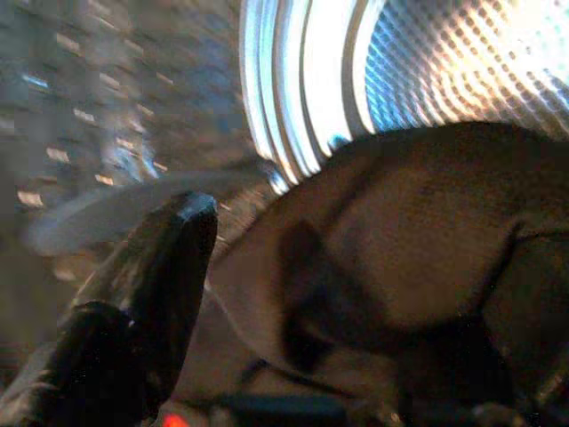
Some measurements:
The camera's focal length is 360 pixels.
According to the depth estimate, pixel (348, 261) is 10.1 cm from the camera.
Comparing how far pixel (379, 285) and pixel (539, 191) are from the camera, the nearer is pixel (539, 191).
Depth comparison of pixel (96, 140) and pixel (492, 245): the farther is pixel (96, 140).
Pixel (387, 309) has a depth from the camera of 9.4 cm.
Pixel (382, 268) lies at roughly 9.4 cm from the camera.
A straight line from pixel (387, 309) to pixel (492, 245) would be 3.2 cm long.
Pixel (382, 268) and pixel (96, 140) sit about 32.8 cm from each other.
